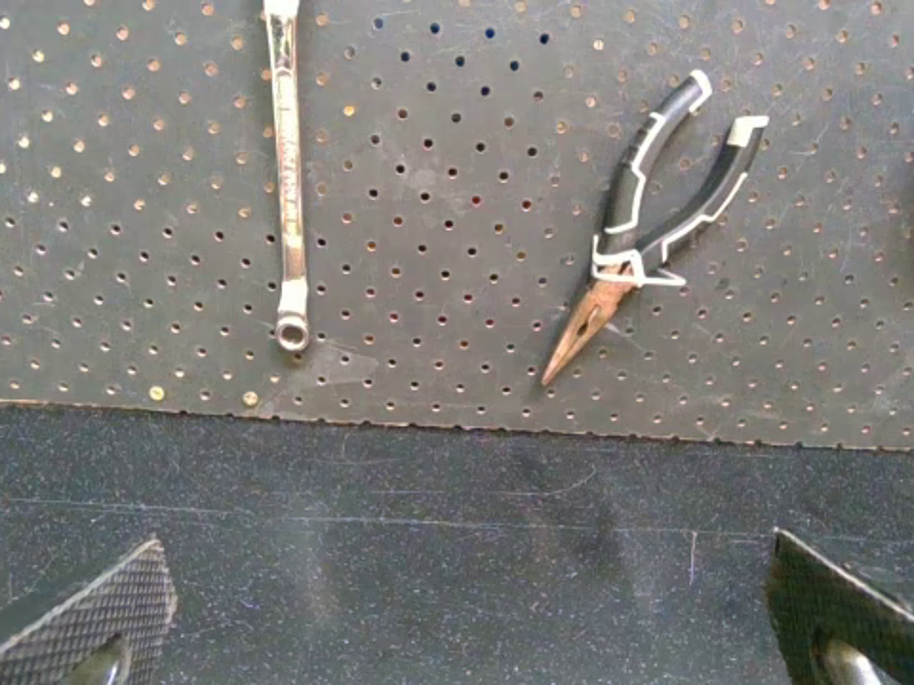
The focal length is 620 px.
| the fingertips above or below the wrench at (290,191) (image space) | below |
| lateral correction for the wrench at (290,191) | left |
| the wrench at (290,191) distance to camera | 12 inches |
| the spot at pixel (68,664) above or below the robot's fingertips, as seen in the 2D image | below |
